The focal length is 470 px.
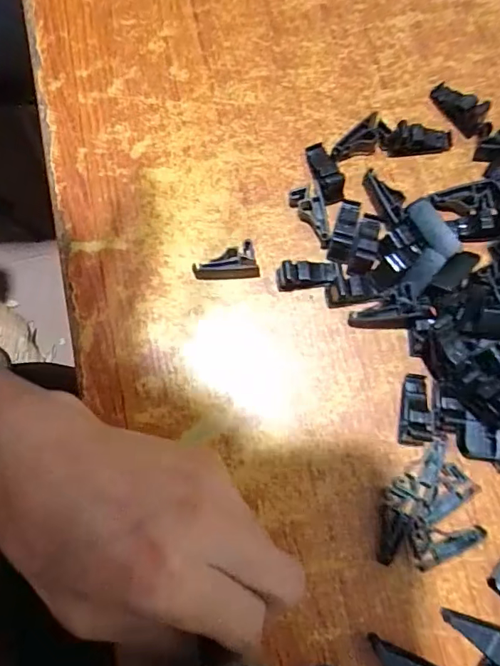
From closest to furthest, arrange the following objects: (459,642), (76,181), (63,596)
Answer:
1. (63,596)
2. (459,642)
3. (76,181)

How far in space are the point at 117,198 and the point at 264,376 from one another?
115mm

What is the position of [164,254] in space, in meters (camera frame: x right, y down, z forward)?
(-0.042, -0.038, 0.225)

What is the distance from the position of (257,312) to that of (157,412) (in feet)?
0.213

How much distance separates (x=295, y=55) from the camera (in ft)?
0.787

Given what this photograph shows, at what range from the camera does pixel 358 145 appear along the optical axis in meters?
0.223

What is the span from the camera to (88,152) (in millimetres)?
236

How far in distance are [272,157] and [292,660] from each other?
22.4 centimetres

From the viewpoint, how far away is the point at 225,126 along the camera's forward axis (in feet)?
0.775

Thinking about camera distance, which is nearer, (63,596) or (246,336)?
(63,596)

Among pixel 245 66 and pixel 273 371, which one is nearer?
pixel 273 371

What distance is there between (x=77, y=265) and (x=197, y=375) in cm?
8.1

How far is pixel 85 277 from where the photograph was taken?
22.6 centimetres

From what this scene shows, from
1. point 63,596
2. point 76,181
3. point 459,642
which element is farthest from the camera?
point 76,181

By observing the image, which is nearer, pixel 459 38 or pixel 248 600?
pixel 248 600

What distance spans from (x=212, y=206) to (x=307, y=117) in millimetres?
67

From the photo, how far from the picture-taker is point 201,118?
0.238m

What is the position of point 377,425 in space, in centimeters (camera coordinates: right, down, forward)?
(5.6, 4.1, 20.7)

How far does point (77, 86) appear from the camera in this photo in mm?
243

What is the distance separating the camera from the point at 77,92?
24.3cm

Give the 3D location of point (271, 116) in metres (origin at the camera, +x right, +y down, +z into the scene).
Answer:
(0.011, -0.111, 0.237)

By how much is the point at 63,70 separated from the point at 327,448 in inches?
9.25

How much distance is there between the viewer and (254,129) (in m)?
0.234
